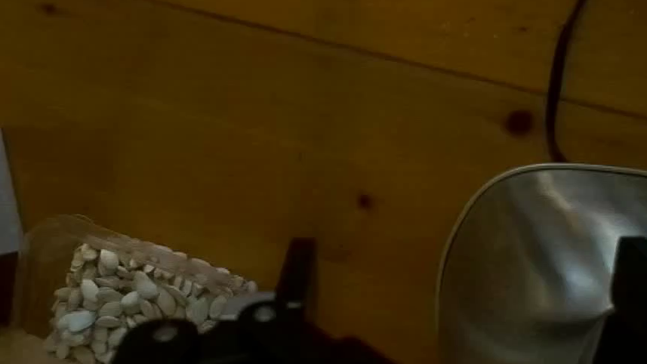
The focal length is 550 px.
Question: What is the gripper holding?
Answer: Nothing that can be seen

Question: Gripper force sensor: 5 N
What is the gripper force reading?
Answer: The gripper force sensor reads 5 N.

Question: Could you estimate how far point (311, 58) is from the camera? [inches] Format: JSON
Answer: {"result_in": 15.7}

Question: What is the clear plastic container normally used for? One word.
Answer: Storage

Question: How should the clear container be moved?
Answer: Keep it level and grip it gently so the contents don't spill.

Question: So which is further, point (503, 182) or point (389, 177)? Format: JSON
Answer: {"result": "point (389, 177)"}

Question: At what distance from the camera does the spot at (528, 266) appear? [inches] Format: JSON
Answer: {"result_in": 12.3}

